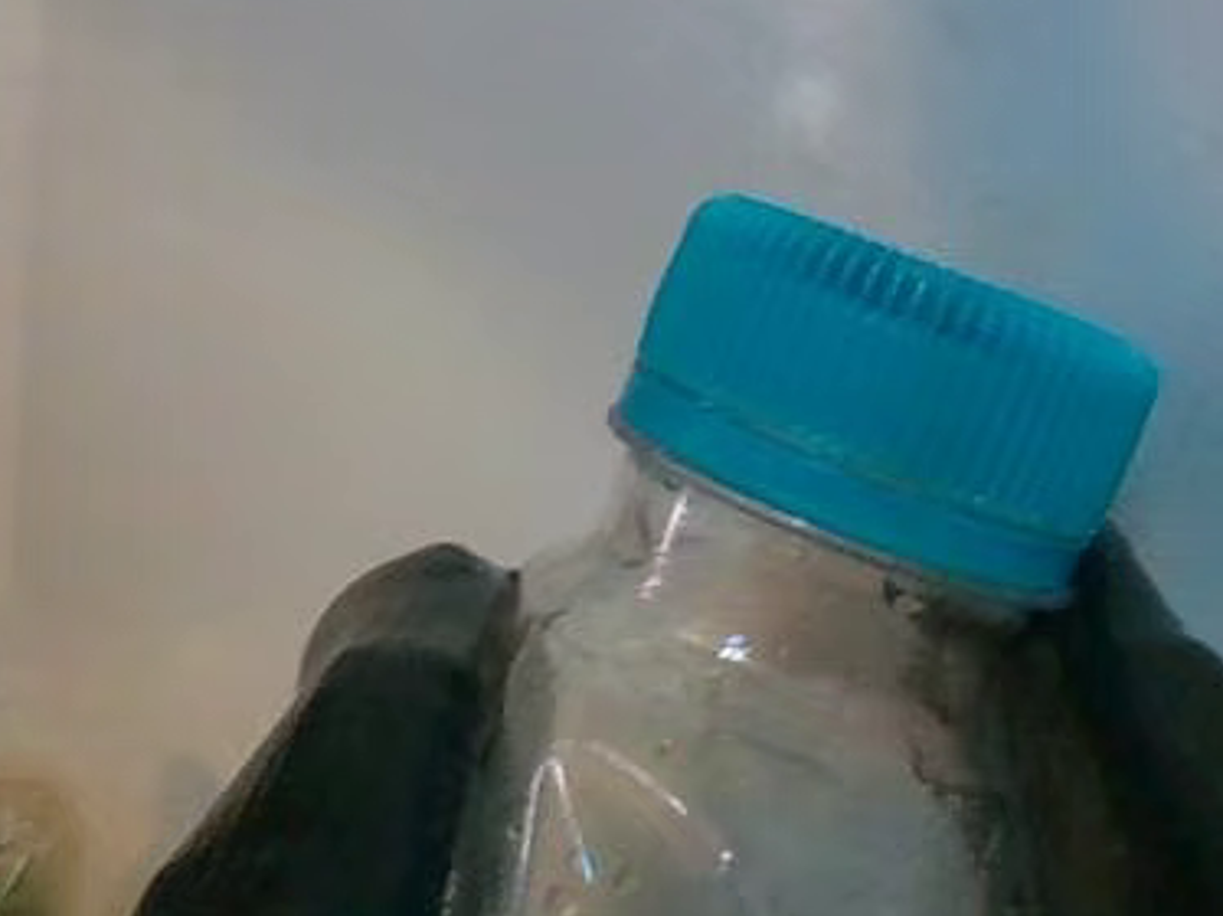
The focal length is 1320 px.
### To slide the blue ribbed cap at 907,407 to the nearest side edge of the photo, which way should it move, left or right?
right

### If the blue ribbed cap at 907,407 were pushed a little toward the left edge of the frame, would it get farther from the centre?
no

